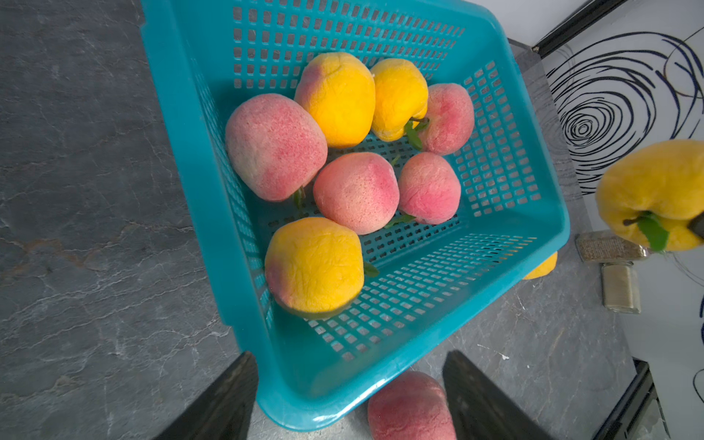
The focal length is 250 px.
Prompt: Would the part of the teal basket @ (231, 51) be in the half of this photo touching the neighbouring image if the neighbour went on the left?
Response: yes

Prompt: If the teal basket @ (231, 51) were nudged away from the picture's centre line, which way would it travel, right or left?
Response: left

